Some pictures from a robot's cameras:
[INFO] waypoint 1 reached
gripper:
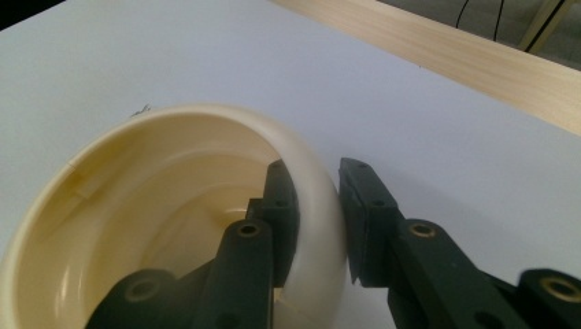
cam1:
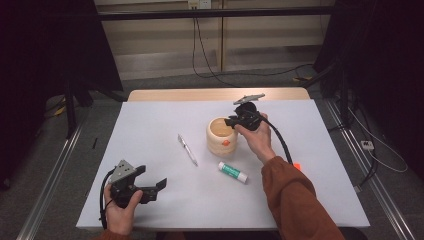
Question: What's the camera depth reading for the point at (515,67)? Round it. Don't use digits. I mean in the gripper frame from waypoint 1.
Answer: Twenty-seven centimetres.

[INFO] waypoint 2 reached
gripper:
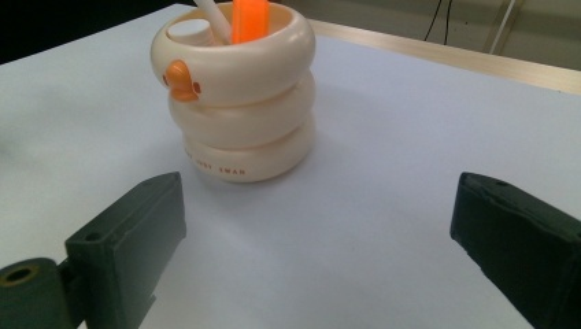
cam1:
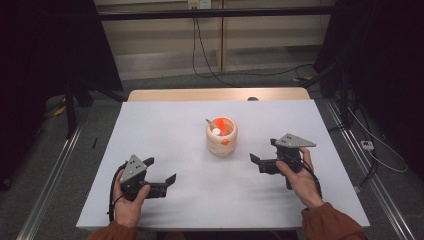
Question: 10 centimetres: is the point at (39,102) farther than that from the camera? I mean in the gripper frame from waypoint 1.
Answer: Yes.

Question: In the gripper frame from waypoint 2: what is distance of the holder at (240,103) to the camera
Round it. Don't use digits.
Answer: Seventeen centimetres.

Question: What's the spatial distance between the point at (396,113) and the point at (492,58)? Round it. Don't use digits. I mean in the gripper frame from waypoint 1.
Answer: Fourteen centimetres.

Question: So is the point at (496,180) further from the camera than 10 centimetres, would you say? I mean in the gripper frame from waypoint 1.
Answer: Yes.

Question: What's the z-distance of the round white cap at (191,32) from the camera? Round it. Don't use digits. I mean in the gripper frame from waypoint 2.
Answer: Seventeen centimetres.

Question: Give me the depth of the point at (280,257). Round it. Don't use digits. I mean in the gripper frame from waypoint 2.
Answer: Seventeen centimetres.

